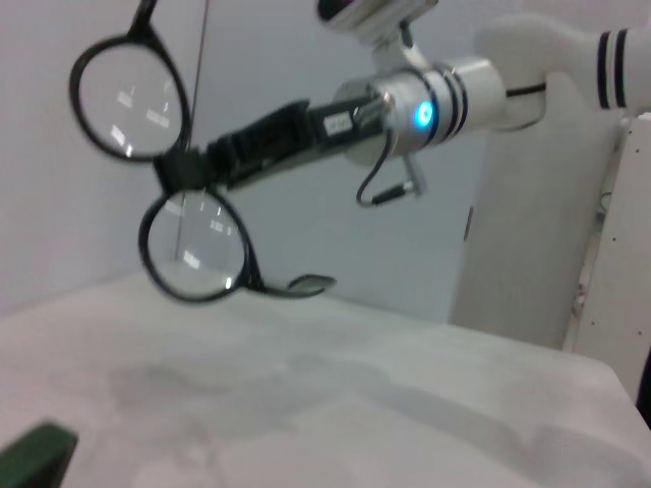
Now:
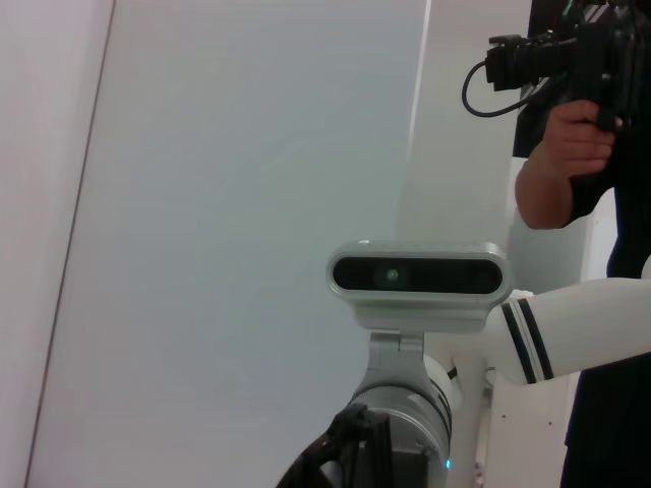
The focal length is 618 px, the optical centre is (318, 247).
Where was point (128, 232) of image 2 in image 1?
[251, 30]
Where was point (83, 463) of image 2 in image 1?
[221, 235]
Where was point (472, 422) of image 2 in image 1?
[580, 244]
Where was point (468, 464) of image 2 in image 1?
[571, 283]
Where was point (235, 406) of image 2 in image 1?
[347, 193]
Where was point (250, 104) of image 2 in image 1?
out of view
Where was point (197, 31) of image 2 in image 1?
out of view
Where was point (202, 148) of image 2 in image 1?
out of view
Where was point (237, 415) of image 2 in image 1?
[349, 201]
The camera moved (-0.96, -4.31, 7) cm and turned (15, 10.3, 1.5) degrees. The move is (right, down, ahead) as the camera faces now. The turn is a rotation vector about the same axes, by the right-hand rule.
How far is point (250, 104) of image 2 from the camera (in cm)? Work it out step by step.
Same point in image 1: out of view, so can't triangulate
Depth ≈ 76.0 cm
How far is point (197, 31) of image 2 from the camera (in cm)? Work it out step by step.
Same point in image 1: out of view, so can't triangulate
Depth ≈ 77.6 cm
